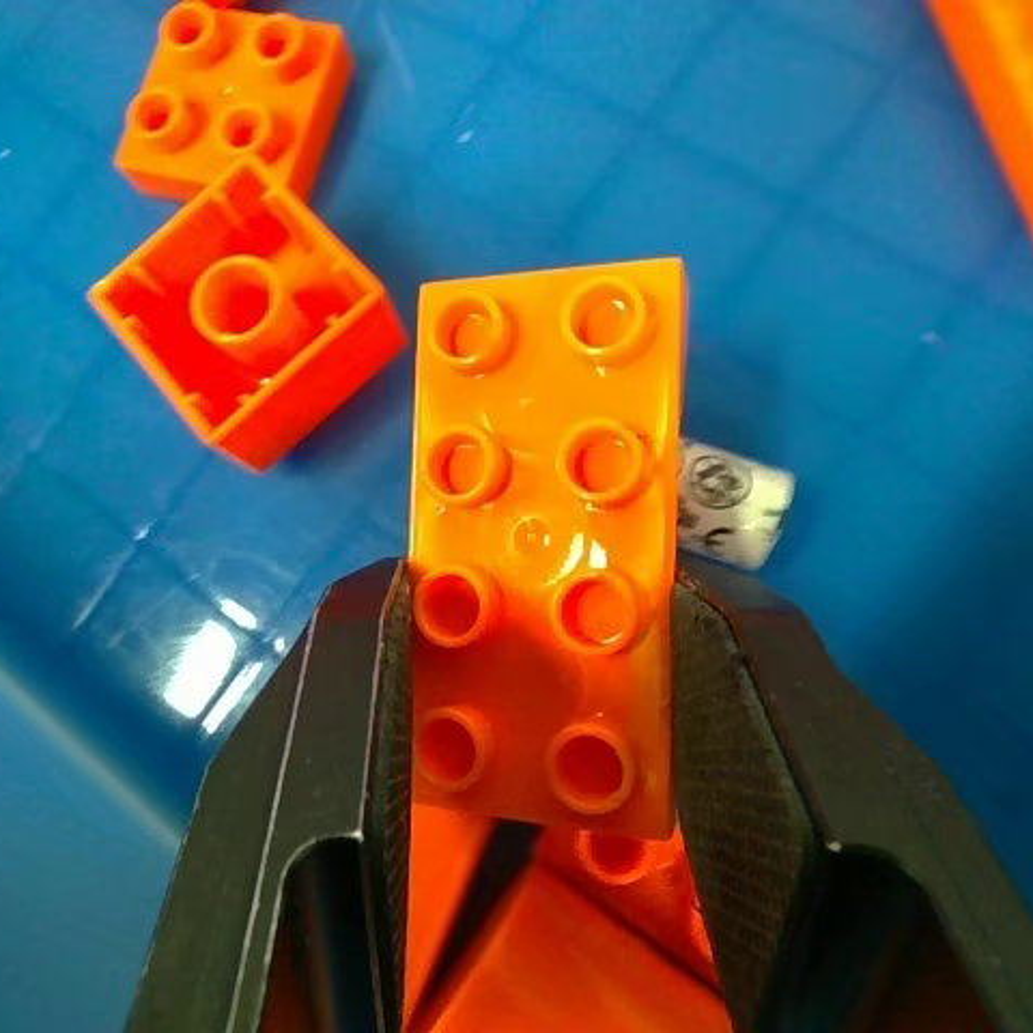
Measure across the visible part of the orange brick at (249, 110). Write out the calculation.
Actual span ≈ 3.4 cm
Edge pixels: (143, 84), (330, 131)
Span in pixels = √((330 - 143)² + (131 - 84)²) = 193 px
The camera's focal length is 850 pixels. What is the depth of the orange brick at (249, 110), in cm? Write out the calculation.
Distance from the camera = focal length · actual span / span in pixels = 850 · 3.4 / 193 = 15.0 cm
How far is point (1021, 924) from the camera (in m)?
0.05
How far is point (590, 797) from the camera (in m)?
0.09
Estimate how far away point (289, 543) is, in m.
0.13
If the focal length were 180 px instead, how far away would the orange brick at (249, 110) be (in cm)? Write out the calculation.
Distance from the camera = focal length · actual span / span in pixels = 180 · 3.4 / 193 = 3.2 cm
